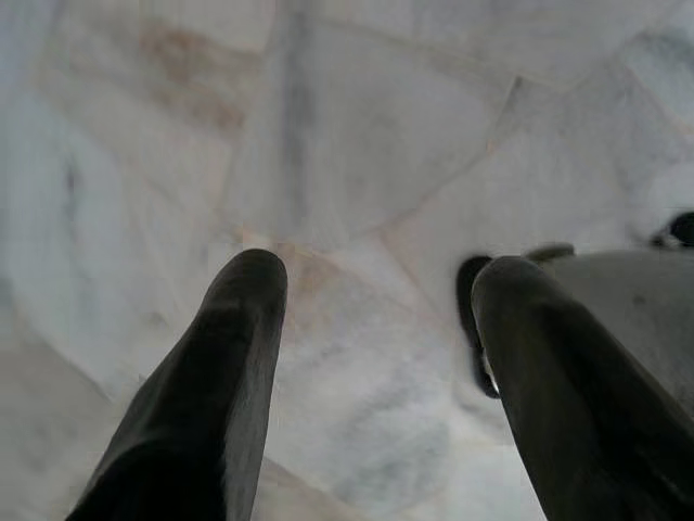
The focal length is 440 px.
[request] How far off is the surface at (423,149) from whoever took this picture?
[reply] 610 mm
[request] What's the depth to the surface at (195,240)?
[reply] 662 mm
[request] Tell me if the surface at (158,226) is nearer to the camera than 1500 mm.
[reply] yes
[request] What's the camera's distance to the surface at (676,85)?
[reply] 573 mm
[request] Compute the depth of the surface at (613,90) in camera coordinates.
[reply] 580 mm
